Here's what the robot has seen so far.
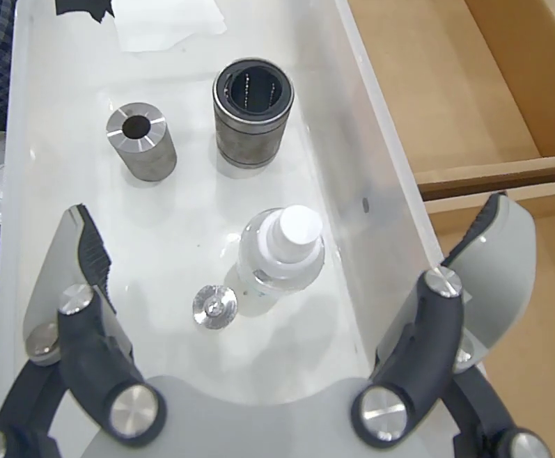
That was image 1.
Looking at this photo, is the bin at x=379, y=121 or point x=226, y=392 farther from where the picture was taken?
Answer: Point x=226, y=392.
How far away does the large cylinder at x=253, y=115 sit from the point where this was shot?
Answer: Around 20 cm.
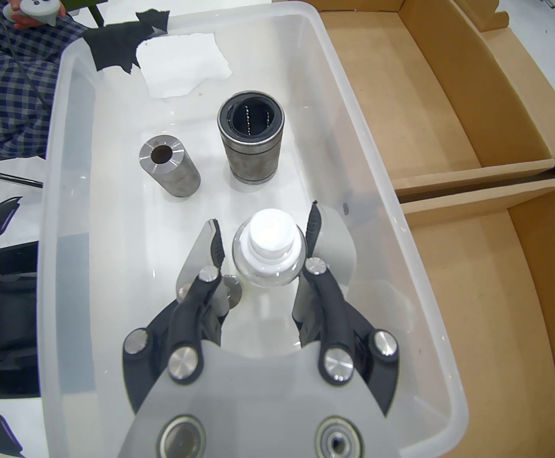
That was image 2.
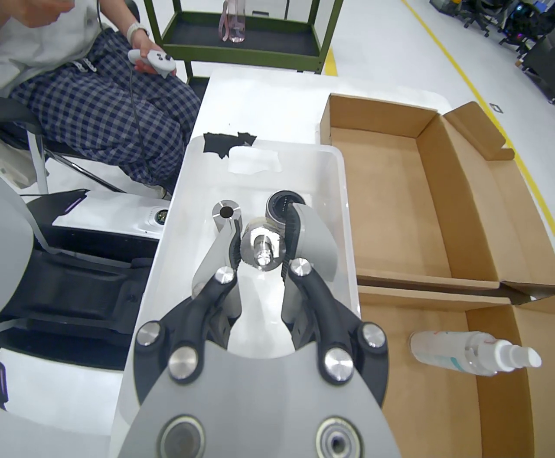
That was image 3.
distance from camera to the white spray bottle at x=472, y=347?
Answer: Around 17 cm.
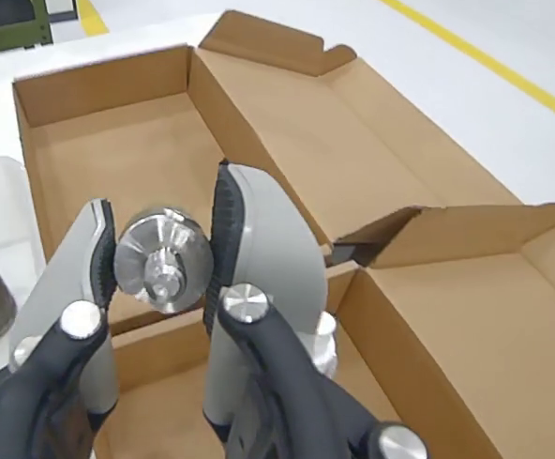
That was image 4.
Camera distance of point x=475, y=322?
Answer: Around 36 cm.
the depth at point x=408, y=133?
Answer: Around 57 cm.
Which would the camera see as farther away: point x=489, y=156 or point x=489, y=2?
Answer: Point x=489, y=2.
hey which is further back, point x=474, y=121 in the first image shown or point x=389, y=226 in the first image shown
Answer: Point x=474, y=121 in the first image shown.
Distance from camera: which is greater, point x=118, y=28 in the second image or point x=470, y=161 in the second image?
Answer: Point x=470, y=161 in the second image.
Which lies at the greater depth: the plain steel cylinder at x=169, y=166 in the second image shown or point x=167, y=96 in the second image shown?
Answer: Point x=167, y=96 in the second image shown.
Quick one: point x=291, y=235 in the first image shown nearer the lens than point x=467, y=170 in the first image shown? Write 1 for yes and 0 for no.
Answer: 1
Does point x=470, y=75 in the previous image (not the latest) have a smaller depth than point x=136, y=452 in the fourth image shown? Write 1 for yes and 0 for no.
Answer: 0
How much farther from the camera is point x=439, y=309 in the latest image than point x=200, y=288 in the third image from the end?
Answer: 27 cm.
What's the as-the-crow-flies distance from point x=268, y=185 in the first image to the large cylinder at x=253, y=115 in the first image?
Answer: Around 7 cm.
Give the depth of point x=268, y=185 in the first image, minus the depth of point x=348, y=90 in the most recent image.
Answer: -36 cm.
